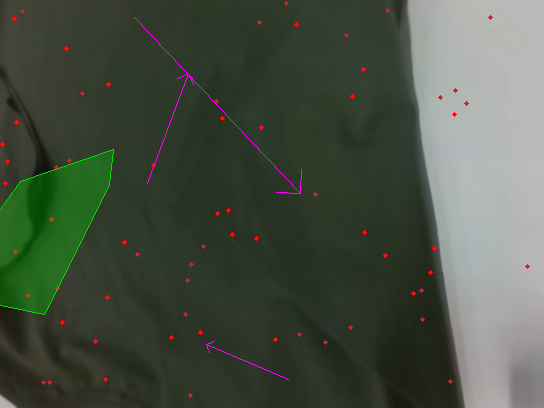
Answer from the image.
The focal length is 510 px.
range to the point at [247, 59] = 11.6 inches
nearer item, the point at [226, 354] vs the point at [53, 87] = The point at [226, 354]
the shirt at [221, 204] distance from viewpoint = 11.9 inches
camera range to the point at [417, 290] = 8.8 inches
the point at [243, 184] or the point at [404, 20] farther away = The point at [243, 184]
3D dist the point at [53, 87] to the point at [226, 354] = 11.3 inches
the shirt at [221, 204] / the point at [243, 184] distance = 0.8 inches
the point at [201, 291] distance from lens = 12.2 inches
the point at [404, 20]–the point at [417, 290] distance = 4.8 inches
